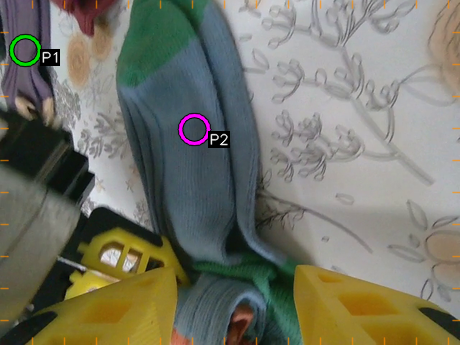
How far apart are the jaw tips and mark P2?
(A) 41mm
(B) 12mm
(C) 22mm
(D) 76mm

D

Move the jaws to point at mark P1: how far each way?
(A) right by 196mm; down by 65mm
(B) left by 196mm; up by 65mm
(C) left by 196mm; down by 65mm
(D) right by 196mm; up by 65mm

B

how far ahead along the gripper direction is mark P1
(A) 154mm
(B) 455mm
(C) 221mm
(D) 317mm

C

